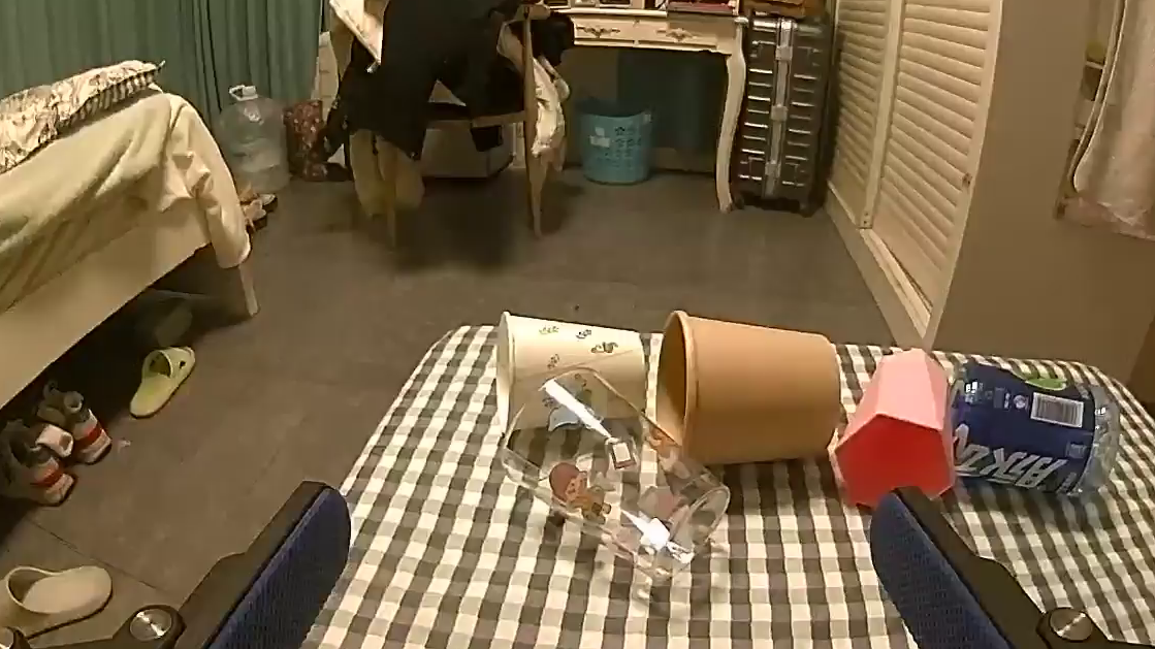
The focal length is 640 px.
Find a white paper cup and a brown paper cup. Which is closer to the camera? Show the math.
White paper cup: at (567, 362), depth ≈ 36.1 cm
Brown paper cup: at (752, 388), depth ≈ 32.4 cm
Comparison: 32.4 < 36.1
Closer to the camera: brown paper cup
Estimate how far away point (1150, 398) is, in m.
1.21
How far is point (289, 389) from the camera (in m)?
1.25
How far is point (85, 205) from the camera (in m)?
0.86
